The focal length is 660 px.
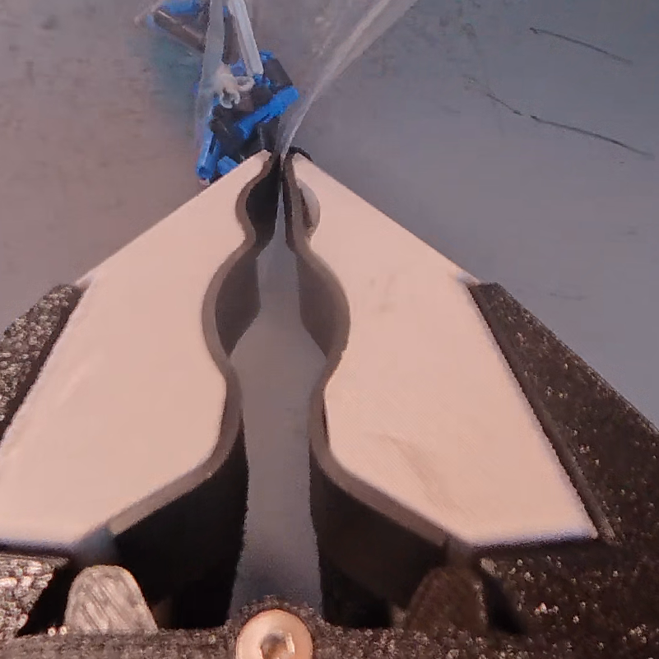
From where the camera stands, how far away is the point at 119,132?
0.576 ft

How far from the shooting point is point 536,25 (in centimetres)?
22.1

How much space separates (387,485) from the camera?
73 mm

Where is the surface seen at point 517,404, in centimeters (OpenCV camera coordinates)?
(2.2, 0.8, 8.3)

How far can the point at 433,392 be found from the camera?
0.273 feet

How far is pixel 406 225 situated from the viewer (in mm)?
189

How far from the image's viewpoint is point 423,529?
0.07 m

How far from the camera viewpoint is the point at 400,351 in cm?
8.8

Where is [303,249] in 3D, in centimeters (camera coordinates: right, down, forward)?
(-0.5, -1.5, 11.4)

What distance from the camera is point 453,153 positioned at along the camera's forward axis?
199mm

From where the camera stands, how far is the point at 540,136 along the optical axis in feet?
0.68

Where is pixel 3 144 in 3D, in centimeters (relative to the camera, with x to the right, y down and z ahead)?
(-8.8, -5.1, 16.7)
